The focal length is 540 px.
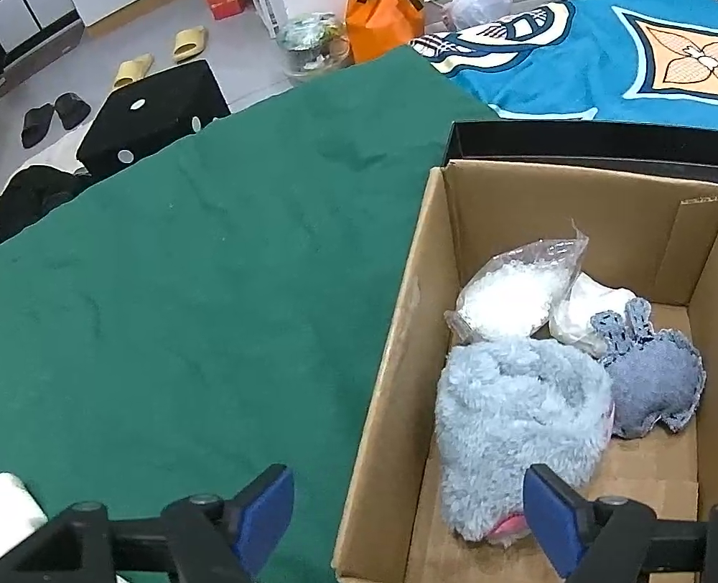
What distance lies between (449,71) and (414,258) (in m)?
0.33

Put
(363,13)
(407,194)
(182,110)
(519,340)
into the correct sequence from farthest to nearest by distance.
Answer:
(363,13), (182,110), (407,194), (519,340)

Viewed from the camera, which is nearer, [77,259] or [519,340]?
[519,340]

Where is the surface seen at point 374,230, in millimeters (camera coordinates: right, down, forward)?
(11, -44, 385)

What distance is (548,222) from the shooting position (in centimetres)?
26.3

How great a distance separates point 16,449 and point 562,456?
396 mm

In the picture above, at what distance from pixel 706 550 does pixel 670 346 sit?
19.5 centimetres

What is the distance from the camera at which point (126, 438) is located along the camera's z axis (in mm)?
332

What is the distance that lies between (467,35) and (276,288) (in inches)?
13.26

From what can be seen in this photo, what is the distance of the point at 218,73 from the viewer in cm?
151.8

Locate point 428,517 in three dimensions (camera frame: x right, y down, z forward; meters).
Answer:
(0.032, 0.109, 0.241)

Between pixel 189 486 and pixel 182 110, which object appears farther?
pixel 182 110

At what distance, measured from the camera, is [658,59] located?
436 mm

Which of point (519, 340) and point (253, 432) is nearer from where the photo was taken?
point (519, 340)

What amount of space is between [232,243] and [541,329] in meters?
0.25

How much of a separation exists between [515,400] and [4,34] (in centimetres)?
332.3

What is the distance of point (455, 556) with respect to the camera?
0.23 meters

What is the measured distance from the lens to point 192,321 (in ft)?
1.24

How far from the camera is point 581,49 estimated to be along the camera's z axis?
17.61 inches

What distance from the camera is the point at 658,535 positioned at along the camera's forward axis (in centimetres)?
7.8

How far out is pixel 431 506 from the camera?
0.24 metres

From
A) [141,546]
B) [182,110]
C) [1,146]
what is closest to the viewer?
[141,546]

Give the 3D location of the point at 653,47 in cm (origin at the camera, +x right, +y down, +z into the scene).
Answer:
(29.3, -26.2, 45.0)
